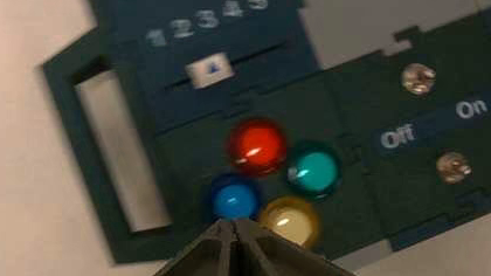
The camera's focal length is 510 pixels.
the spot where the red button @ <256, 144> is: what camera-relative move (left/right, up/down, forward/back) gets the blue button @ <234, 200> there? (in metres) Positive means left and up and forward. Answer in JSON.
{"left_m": -0.012, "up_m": 0.030, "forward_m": 0.001}
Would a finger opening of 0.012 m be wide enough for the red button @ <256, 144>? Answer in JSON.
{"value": false}
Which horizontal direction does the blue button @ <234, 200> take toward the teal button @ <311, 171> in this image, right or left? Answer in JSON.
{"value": "right"}
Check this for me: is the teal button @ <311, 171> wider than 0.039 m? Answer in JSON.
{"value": false}
